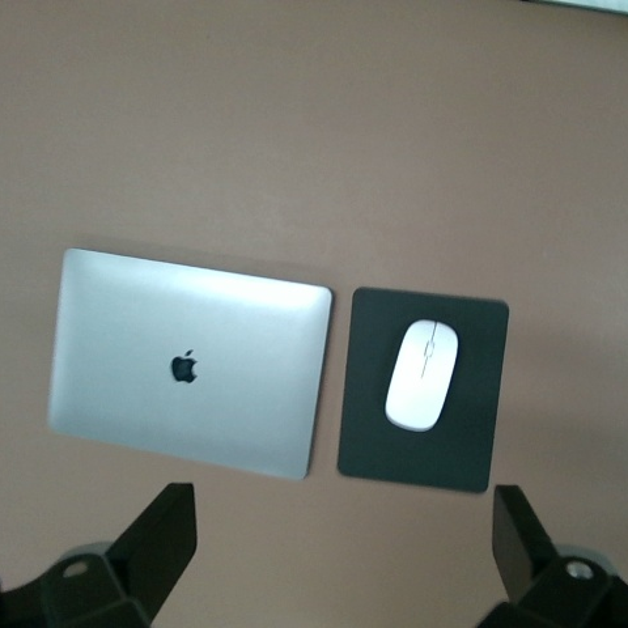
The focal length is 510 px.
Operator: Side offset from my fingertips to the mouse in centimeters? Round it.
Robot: Right 6cm
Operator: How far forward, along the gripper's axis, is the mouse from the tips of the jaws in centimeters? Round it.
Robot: Around 35cm
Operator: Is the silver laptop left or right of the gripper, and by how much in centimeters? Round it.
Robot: Left 20cm
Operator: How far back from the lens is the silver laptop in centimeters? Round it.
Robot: Around 56cm
